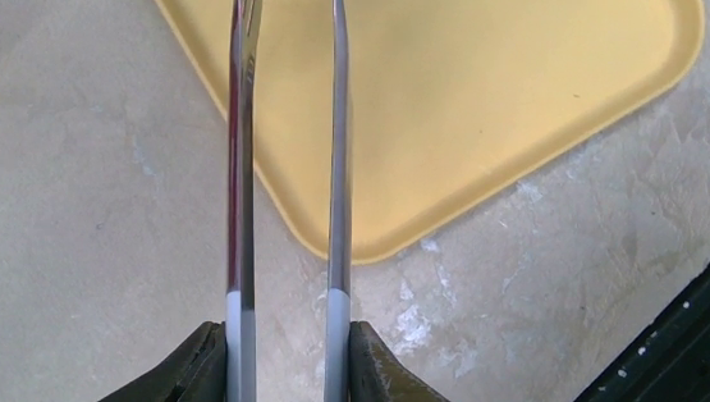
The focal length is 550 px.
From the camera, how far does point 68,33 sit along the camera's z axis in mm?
240

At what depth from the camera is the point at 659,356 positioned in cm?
28.2

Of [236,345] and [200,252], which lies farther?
[200,252]

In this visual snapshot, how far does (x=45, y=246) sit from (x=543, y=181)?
0.24 meters

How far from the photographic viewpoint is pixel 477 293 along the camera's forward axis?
0.27 meters

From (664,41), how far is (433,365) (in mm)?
195

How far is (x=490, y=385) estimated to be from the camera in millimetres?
272

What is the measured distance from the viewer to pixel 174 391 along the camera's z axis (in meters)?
0.09

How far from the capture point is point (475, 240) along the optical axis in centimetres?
27.1

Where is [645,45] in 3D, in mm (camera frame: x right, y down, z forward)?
(141, -75, 282)

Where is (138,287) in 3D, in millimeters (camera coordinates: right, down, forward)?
(-100, 40, 245)

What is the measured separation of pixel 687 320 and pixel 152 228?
0.879 feet

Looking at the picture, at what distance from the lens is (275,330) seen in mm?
255

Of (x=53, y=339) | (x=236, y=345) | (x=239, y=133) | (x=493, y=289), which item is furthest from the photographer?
(x=493, y=289)

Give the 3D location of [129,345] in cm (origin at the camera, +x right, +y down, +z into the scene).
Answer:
(-10.5, 6.6, 24.4)

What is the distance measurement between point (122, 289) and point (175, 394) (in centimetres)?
17.3

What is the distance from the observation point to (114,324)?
0.797 ft

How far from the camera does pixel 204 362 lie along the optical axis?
106 millimetres

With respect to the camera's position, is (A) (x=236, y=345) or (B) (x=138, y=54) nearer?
(A) (x=236, y=345)

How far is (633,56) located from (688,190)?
0.07 meters

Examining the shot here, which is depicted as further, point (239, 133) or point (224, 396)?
point (239, 133)

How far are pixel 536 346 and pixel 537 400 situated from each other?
2.8cm

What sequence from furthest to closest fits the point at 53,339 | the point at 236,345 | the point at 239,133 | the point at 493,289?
the point at 493,289
the point at 53,339
the point at 239,133
the point at 236,345
